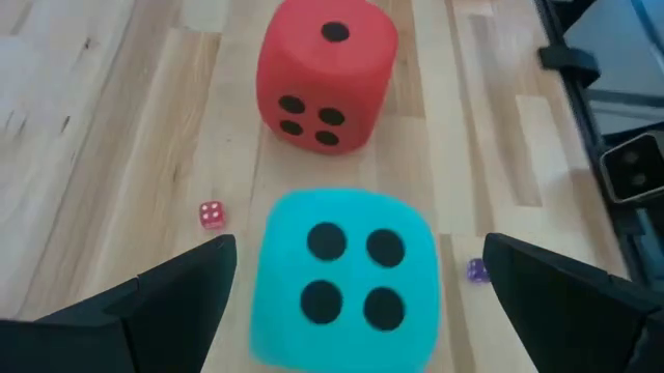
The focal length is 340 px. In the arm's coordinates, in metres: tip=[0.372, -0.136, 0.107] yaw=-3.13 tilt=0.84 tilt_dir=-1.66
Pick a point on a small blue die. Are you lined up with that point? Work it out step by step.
Small blue die: at (347, 312)
Spot straight below the gripper: (349, 273)
Offset right in the image ≈ -0.002 m
Offset up in the image ≈ -0.015 m
Image right, in the arm's axes = (cos(yaw), sin(yaw)) = (cos(-3.13), sin(-3.13)) = (-1.000, -0.012)
Image up, in the arm's axes = (-sin(yaw), cos(yaw)) = (0.012, -1.000)
Move = offset right × image right + offset up × image up = -0.002 × (-1.000, -0.012) + (-0.015) × (0.012, -1.000) = (0.002, 0.015) m
Goal = tip + move = (0.372, -0.136) + (0.002, 0.015) = (0.374, -0.121) m
Distance to move = √(0.002² + 0.015²) = 0.015 m
Lined up (within 0.02 m)? 0.015 < 0.02, so yes
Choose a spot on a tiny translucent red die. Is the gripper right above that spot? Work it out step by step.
Tiny translucent red die: at (211, 211)
Spot straight below the gripper: (349, 273)
Offset right in the image ≈ -0.078 m
Offset up in the image ≈ 0.054 m
Image right, in the arm's axes = (cos(yaw), sin(yaw)) = (cos(-3.13), sin(-3.13)) = (-1.000, -0.012)
Image up, in the arm's axes = (-sin(yaw), cos(yaw)) = (0.012, -1.000)
Move = offset right × image right + offset up × image up = -0.078 × (-1.000, -0.012) + 0.054 × (0.012, -1.000) = (0.079, -0.053) m
Goal = tip + move = (0.372, -0.136) + (0.079, -0.053) = (0.451, -0.189) m
Distance to move = √(0.079² + (-0.053)²) = 0.095 m
Lined up (within 0.02 m)? 0.095 ≥ 0.02, so no
